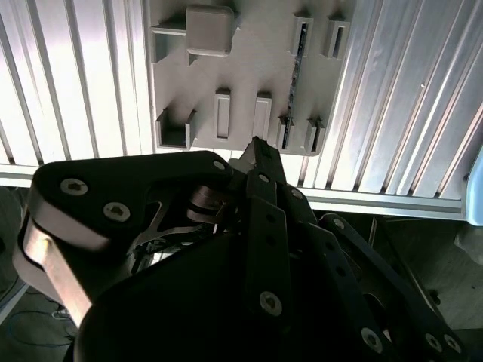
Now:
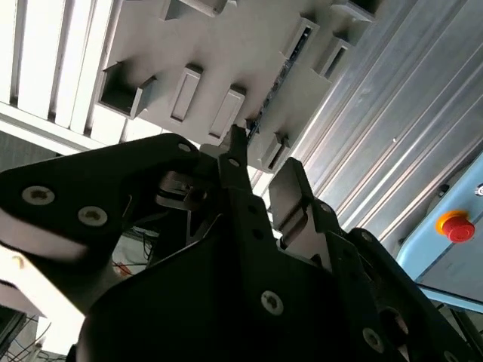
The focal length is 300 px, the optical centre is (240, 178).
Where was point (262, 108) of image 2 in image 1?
[289, 103]
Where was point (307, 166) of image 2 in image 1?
[347, 137]
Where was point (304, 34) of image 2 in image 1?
[303, 30]
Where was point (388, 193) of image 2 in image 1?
[436, 136]
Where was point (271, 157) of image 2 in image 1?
[311, 141]
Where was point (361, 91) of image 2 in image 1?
[373, 55]
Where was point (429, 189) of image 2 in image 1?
[478, 118]
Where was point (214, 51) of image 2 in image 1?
[234, 72]
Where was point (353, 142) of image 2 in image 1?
[383, 101]
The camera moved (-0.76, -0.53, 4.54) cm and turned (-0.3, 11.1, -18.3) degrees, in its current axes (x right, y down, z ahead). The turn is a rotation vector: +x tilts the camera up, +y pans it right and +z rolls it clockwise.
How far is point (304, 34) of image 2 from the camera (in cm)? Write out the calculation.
Match in image 1: (303, 30)
Lens distortion: small
With the camera's turn undone = (303, 30) rotated by (0.3, -11.1, 18.3) degrees = (287, 51)
Disparity in x = 287 - 304 = -17 px
Pixels from centre = 287 - 240 = 47 px
Depth = (focal length × move right - pixels from centre × move ahead) / disparity = (300 × (-0.76) - 47 × 4.54) / (-17) = (-228 - 213.38) / (-17) = -441.38 / (-17) = 26.0 cm
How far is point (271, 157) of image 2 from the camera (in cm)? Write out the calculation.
Match in image 1: (311, 141)
Lens distortion: small
With the camera's turn undone = (311, 141) rotated by (0.3, -11.1, 18.3) degrees = (261, 155)
Disparity in x = 261 - 271 = -10 px
Pixels from centre = 261 - 240 = 21 px
Depth = (focal length × move right - pixels from centre × move ahead) / disparity = (300 × (-0.76) - 21 × 4.54) / (-10) = (-228 - 95.34) / (-10) = -323.34 / (-10) = 32.3 cm
